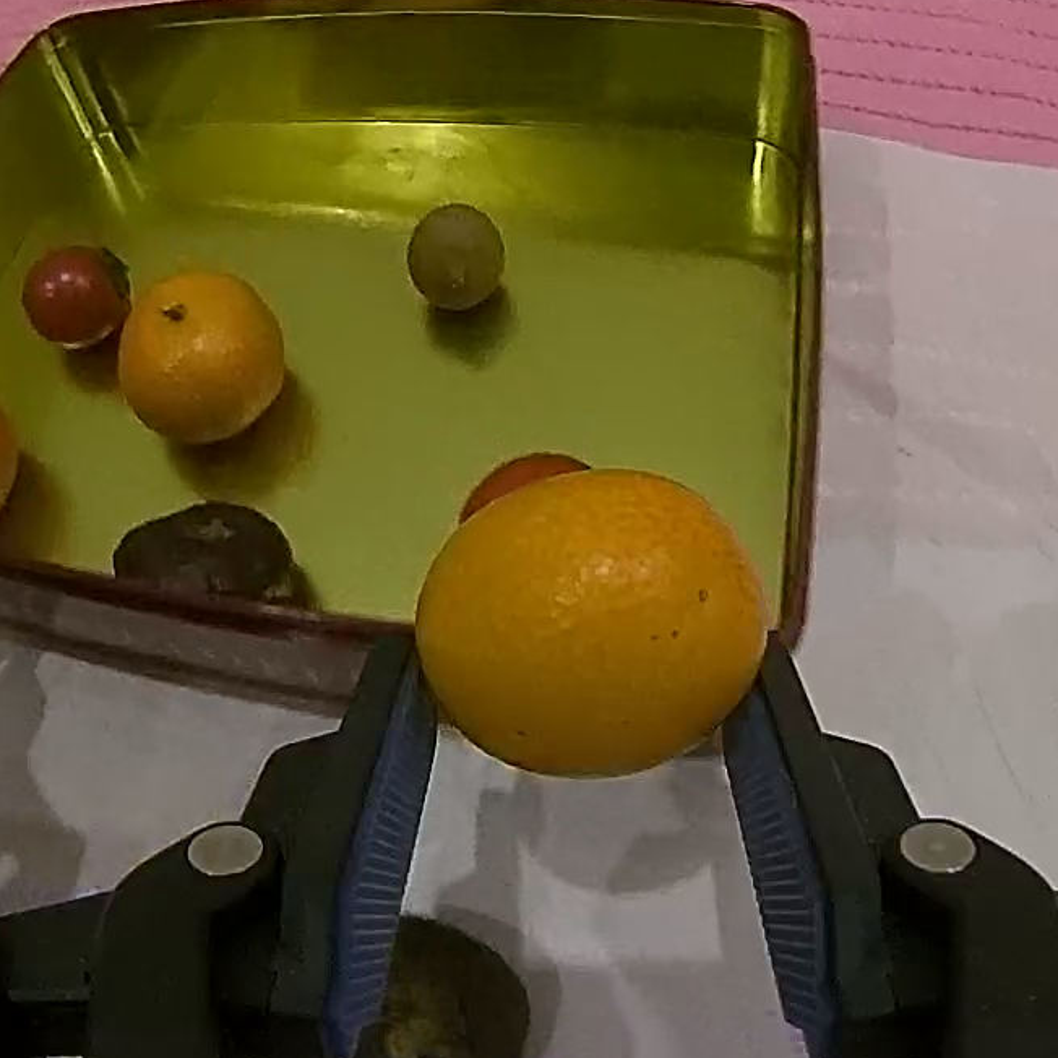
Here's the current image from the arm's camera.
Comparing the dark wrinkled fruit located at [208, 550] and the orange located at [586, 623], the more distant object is the dark wrinkled fruit.
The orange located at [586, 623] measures 3.6 cm across.
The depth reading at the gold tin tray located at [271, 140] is 29.8 cm.
